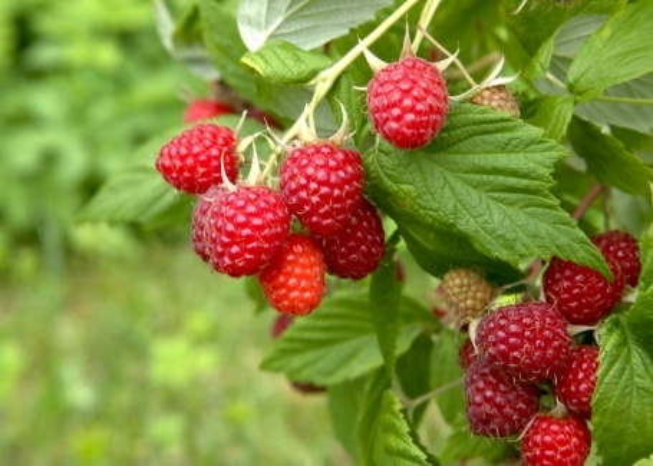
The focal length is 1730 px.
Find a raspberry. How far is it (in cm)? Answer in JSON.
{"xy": [524, 340], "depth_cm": 39.5}
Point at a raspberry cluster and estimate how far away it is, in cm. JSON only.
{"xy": [544, 354], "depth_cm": 39.7}
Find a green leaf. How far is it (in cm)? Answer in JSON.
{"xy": [480, 191], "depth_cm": 40.2}
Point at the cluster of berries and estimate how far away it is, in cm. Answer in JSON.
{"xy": [270, 214], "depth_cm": 38.6}
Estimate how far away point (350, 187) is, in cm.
39.2
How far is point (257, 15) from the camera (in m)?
0.442
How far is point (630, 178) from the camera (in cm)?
43.1
